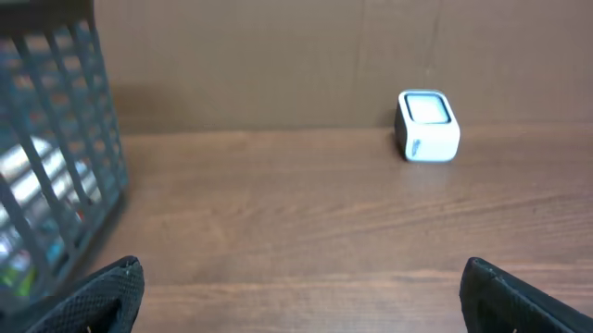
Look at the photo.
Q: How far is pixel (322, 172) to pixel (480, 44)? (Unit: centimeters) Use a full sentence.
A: The straight-line distance between pixel (322, 172) and pixel (480, 44) is 41.2 cm.
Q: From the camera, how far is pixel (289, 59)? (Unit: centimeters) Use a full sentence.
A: From where the picture was taken, pixel (289, 59) is about 58.8 cm away.
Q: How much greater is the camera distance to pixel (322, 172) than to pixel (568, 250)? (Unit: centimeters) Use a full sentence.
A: The additional distance from the camera to pixel (322, 172), beyond pixel (568, 250), is 14.7 cm.
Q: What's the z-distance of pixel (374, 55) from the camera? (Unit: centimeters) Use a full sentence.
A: The distance between the camera and pixel (374, 55) comes out to 58.9 cm.
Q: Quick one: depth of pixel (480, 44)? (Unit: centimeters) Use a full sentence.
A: The range from the camera to pixel (480, 44) is 58.8 cm.
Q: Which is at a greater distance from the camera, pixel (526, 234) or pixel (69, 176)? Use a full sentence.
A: Measured from the camera, the farther of pixel (526, 234) and pixel (69, 176) is pixel (526, 234).
